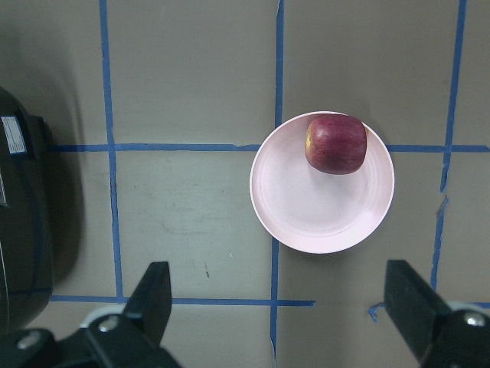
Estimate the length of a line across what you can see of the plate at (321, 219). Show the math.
Real size ~ 19.8 cm
Edges: (249, 182), (394, 182)
Size in pixels = 394 - 249 = 145 px
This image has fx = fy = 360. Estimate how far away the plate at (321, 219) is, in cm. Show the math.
Depth = focal length * real size / size in pixels = 360 * 19.8 / 145 = 49.2 cm
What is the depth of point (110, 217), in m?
0.535
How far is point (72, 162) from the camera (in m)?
0.522
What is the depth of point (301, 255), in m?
0.539
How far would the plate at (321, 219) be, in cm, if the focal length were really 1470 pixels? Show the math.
Depth = focal length * real size / size in pixels = 1470 * 19.8 / 145 = 200.7 cm
